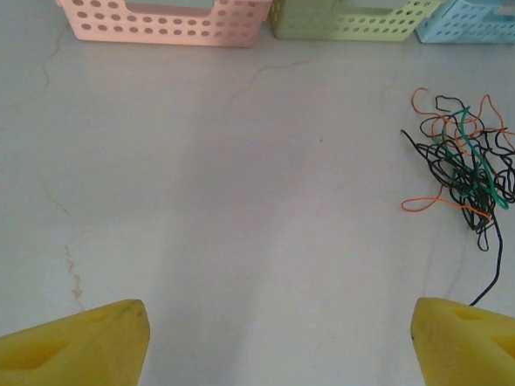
**Question:** How far away from the fingertips is the pink basket at (96,9) in centimetres? No need to be exact.
**Answer:** 34 centimetres

**Question:** How far away from the fingertips is the green basket at (312,9) in centimetres? No need to be exact.
**Answer:** 37 centimetres

